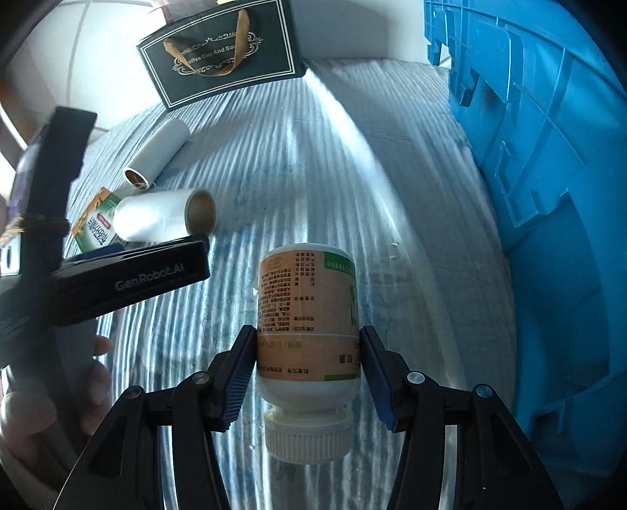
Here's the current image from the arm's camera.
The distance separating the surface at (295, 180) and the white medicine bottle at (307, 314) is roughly 15.0 cm.
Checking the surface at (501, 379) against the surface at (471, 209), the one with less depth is the surface at (501, 379).
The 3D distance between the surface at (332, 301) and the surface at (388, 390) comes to 4.3 cm.
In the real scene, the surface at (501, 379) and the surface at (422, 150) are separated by 22.1 cm, point to point.
